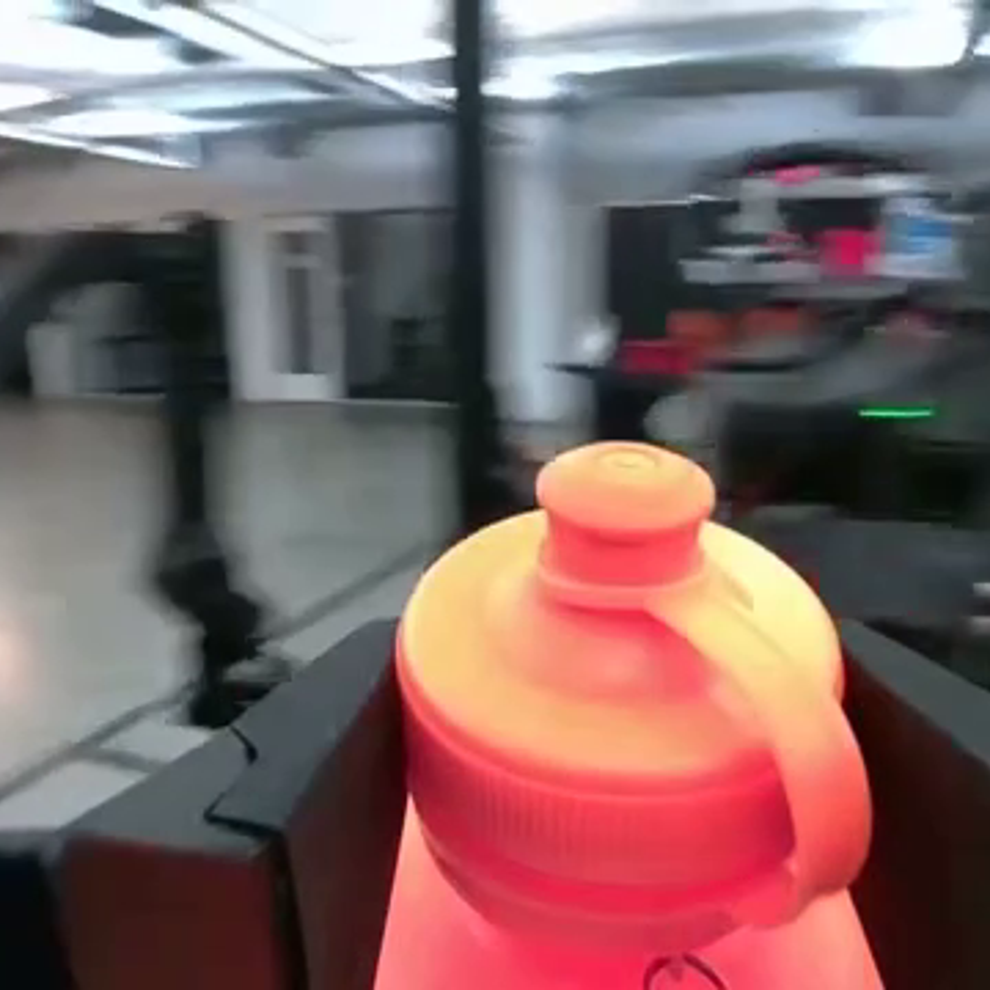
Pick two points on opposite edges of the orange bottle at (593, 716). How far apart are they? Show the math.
Physical span ≈ 4.1 cm
Endpoints: (408, 716), (842, 716)
Span in pixels = 842 - 408 = 434 px
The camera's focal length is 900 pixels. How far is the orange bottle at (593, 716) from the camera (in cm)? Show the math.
Depth = focal length × physical span / span in pixels = 900 × 4.1 / 434 = 8.5 cm
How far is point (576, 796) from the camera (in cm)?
8.3
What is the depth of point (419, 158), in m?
5.063
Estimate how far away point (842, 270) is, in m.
2.258
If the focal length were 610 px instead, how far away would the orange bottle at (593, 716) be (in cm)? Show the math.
Depth = focal length × physical span / span in pixels = 610 × 4.1 / 434 = 5.8 cm
